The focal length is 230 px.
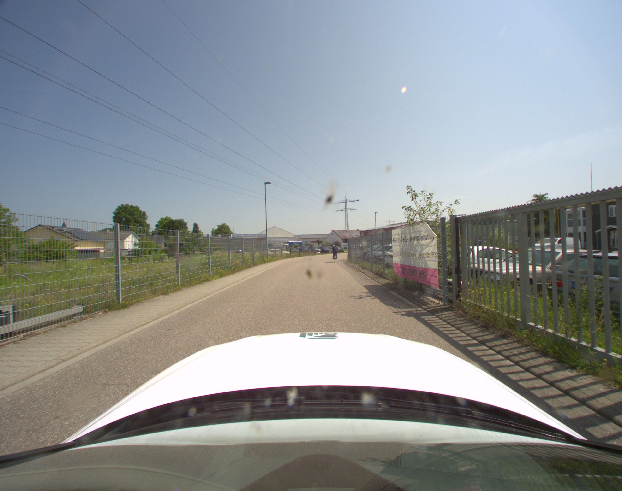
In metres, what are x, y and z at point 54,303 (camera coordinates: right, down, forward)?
(-5.93, 1.34, 5.28)

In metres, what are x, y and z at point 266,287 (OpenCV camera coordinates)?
(-1.81, 1.57, 8.55)

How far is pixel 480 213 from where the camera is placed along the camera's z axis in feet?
15.2

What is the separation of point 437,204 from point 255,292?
662cm

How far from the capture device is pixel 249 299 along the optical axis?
663 cm

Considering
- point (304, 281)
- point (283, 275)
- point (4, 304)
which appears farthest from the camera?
point (283, 275)

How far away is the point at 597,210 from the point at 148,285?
9.40 metres

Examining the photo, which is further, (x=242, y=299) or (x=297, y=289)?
(x=297, y=289)

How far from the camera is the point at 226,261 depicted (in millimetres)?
13009

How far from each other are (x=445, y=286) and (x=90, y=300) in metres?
8.80

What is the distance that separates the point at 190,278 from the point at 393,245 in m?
8.00

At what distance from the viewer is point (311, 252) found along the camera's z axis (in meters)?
35.2

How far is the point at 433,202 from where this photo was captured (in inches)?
306

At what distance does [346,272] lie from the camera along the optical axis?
1292 cm

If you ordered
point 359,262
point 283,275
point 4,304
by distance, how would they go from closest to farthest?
point 4,304, point 283,275, point 359,262

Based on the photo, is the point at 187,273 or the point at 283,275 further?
the point at 283,275

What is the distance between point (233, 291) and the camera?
7.85 meters

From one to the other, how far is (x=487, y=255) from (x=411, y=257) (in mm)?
2876

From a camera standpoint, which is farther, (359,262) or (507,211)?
(359,262)

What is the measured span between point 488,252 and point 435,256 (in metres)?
1.43

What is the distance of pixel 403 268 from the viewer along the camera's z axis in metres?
8.14

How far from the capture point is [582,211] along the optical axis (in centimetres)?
287

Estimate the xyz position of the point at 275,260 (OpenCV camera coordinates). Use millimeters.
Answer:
(-4205, 1679, 24388)
